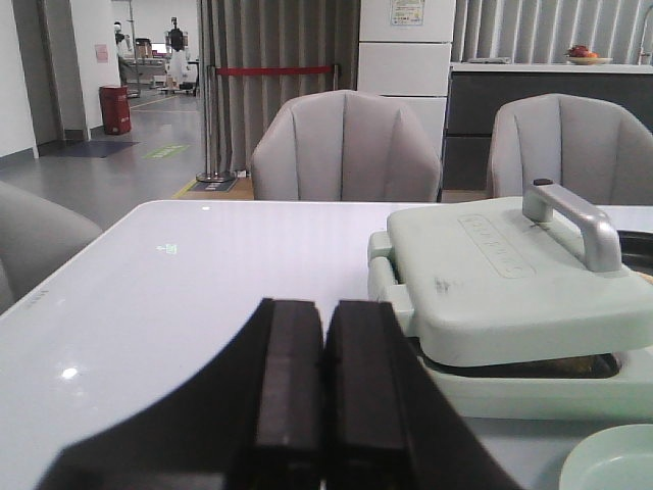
Tell me how far into the scene point (497, 472) sits, measured from the camera. I need it in cm. Just the number. 6.6
Compute the depth of point (388, 324) in camera coordinates. I need it in cm. Just the number. 10.3
Check whether the distance from the camera to point (262, 319) exceeds 6 centimeters. Yes
Point (15, 405) is how far from the camera? I need it in cm. Just the number. 40.2
